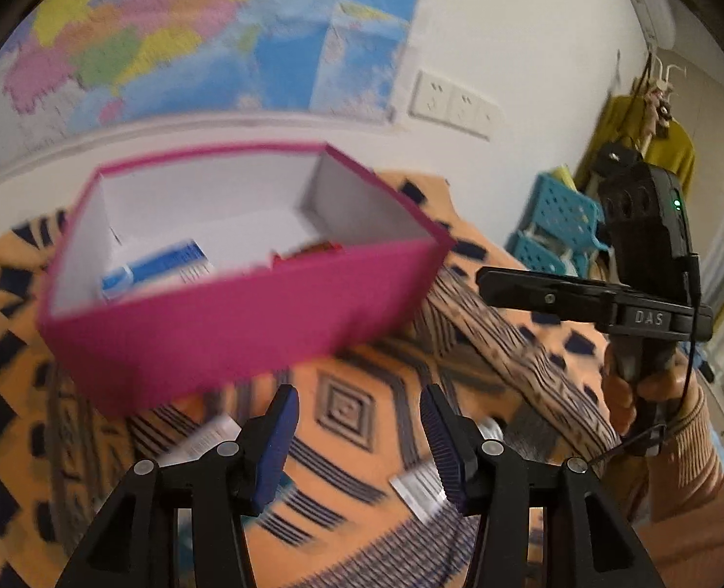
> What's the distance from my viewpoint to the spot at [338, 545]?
12.9cm
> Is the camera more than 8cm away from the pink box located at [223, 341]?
Yes
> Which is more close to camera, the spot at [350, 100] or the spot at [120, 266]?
The spot at [120, 266]
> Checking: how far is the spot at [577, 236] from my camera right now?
70.8cm
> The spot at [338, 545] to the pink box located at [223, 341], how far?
14.1cm
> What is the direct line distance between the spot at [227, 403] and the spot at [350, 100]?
41.7cm
